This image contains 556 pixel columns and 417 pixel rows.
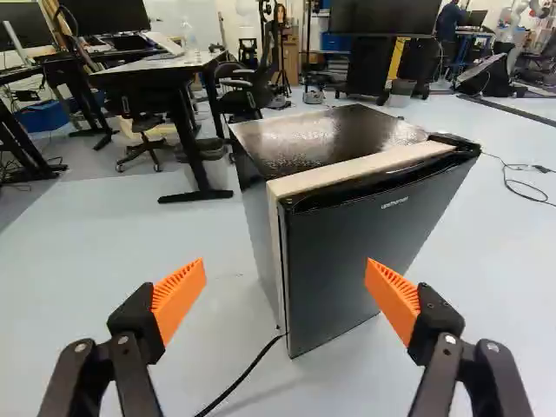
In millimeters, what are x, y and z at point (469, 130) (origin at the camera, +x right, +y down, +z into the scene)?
(2435, -1155, 2716)

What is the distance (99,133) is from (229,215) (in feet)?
9.987

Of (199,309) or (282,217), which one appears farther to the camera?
(199,309)

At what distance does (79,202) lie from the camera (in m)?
1.692

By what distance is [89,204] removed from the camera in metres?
1.667

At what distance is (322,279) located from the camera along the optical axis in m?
0.496

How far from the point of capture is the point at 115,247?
1.309 metres

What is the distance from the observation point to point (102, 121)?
255.9 cm

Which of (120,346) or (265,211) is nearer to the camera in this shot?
(120,346)

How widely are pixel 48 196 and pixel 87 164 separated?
585 millimetres

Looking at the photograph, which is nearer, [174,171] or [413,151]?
[413,151]

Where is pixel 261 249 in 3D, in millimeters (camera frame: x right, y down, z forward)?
(-82, 104, 669)

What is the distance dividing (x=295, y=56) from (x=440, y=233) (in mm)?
4865

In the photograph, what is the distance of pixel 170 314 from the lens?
0.130m

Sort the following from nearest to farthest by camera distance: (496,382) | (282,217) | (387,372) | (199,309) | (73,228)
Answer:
(496,382) → (282,217) → (387,372) → (199,309) → (73,228)

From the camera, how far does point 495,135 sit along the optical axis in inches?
101.75

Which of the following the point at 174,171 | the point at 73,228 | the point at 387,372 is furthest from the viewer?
the point at 174,171

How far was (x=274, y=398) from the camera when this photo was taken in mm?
753

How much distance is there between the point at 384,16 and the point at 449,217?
3347 millimetres

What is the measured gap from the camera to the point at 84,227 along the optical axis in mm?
1463

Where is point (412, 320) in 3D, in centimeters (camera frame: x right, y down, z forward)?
(7.1, 5.8, 11.7)

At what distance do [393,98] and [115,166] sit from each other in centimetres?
416.2

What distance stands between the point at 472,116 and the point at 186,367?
4.597m
